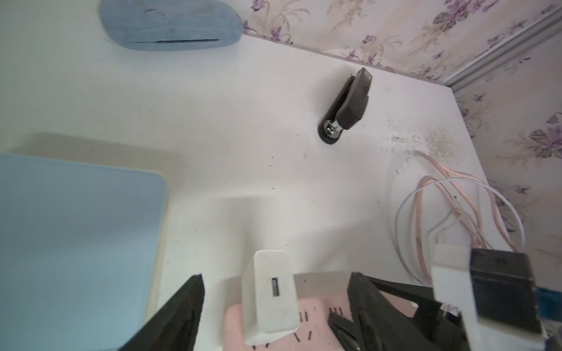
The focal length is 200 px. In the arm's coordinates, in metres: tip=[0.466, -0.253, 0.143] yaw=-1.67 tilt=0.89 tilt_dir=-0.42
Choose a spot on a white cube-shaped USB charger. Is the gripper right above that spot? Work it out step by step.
White cube-shaped USB charger: at (268, 303)
Going straight down, the gripper lands at: (248, 272)
Error right in the image ≈ 0.012 m
Error up in the image ≈ -0.018 m
Image right, in the arm's axes = (cos(yaw), sin(yaw)) = (cos(-1.67), sin(-1.67)) = (-0.099, -0.995)
Image up, in the arm's axes = (-sin(yaw), cos(yaw)) = (0.995, -0.099)
Move = error right × image right + error up × image up = 0.012 × (-0.099, -0.995) + (-0.018) × (0.995, -0.099) = (-0.019, -0.010) m
New position = tip + move = (0.466, -0.253) + (-0.019, -0.010) = (0.447, -0.263) m
Distance to move = √((-0.019)² + (-0.010)²) = 0.021 m
Lined up (within 0.02 m)? 0.021 ≥ 0.02, so no
